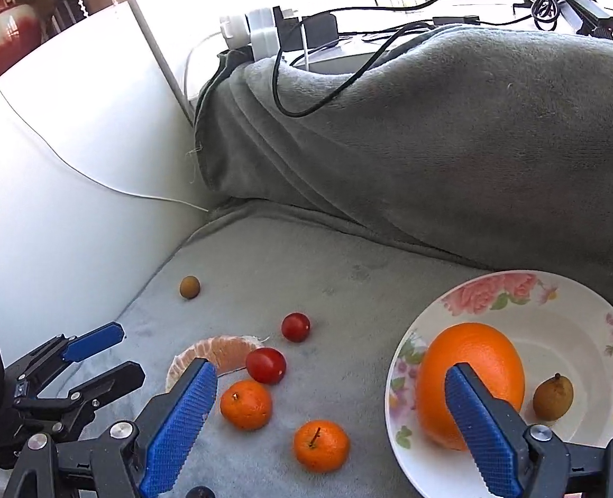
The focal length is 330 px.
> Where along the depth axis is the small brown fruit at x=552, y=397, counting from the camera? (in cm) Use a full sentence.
In camera coordinates, the small brown fruit at x=552, y=397 has a depth of 13.6 centimeters.
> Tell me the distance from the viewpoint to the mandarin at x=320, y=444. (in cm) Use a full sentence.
The mandarin at x=320, y=444 appears at a camera distance of 17.3 centimeters.
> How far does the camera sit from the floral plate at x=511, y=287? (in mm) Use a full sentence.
Along the camera's viewing axis, the floral plate at x=511, y=287 is 204 millimeters out.
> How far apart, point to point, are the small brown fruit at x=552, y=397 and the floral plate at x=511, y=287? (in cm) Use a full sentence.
From the small brown fruit at x=552, y=397 to the floral plate at x=511, y=287 it is 9.0 centimeters.
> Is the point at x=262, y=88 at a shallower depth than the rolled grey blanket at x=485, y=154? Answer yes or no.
No.
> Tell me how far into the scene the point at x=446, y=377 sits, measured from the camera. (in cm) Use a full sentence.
The point at x=446, y=377 has a depth from the camera of 10.4 centimeters.
